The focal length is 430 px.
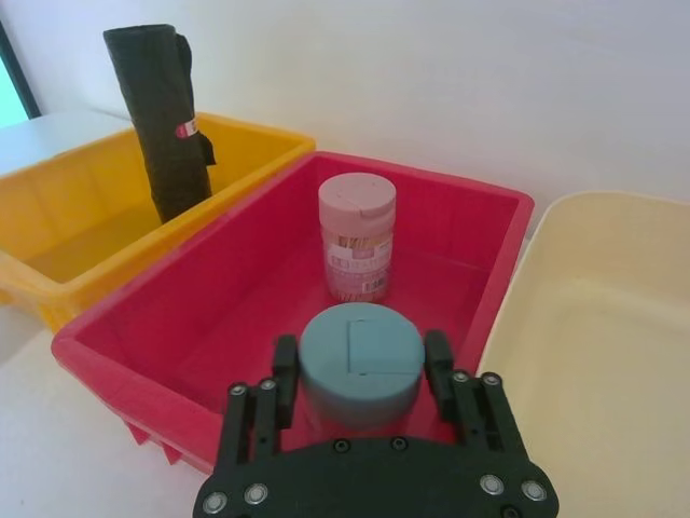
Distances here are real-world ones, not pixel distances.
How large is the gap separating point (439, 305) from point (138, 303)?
192 mm

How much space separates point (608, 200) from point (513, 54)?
0.13m

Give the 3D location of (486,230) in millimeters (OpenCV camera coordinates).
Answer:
(102, -21, 308)

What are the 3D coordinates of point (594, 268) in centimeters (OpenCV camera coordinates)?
(17.7, 0.6, 30.1)

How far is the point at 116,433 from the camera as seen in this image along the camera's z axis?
230mm

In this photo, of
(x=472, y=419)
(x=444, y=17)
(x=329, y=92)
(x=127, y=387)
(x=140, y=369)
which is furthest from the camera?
(x=329, y=92)

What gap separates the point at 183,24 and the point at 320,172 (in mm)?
275

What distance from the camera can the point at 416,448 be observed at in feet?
0.36

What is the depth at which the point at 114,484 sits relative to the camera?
0.688ft

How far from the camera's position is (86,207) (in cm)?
37.4

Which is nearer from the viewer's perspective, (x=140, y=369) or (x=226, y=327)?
(x=140, y=369)

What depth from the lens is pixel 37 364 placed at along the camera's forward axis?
10.46 inches

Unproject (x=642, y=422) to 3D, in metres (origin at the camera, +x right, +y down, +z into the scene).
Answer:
(0.164, 0.091, 0.233)

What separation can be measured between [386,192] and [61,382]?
230 millimetres

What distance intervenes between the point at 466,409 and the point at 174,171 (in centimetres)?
29.1

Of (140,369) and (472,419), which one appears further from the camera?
(140,369)

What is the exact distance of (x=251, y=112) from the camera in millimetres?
479

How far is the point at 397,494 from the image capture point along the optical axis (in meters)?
0.10

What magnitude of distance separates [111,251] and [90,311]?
17.3 cm

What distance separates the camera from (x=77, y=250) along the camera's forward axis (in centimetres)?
35.7

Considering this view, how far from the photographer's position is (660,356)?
0.27 metres

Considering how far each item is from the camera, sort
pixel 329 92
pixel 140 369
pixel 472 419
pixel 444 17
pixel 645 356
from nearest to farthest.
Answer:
pixel 472 419
pixel 140 369
pixel 645 356
pixel 444 17
pixel 329 92

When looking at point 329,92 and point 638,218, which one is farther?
point 329,92
